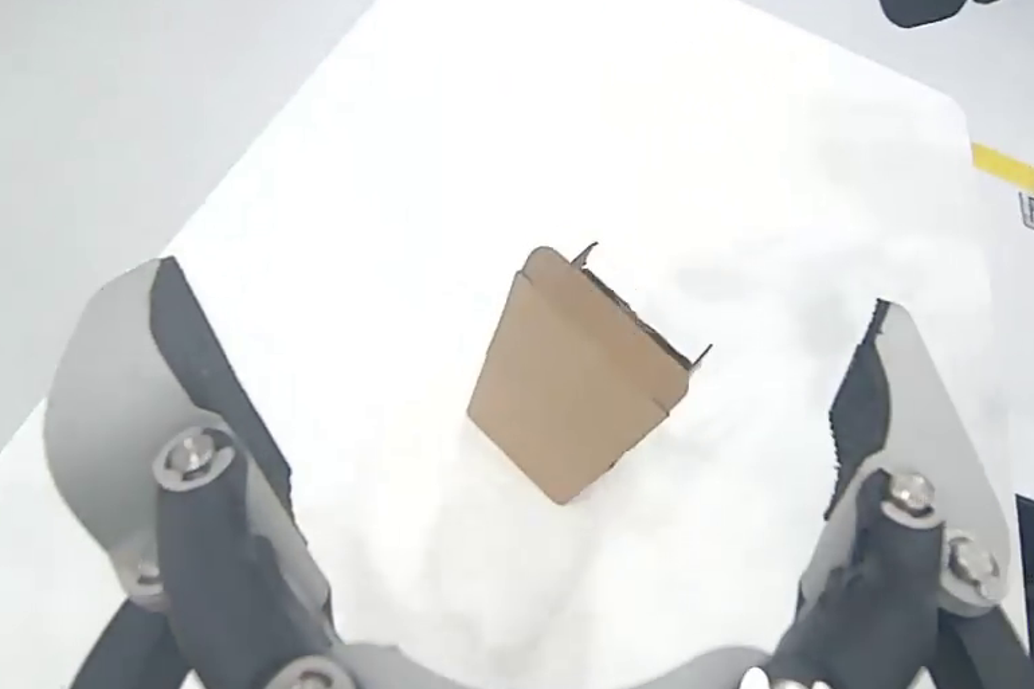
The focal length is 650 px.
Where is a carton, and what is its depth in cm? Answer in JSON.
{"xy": [570, 391], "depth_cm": 27.5}
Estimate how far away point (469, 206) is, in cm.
46.5
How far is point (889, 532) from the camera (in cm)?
8.0
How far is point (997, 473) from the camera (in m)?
0.456
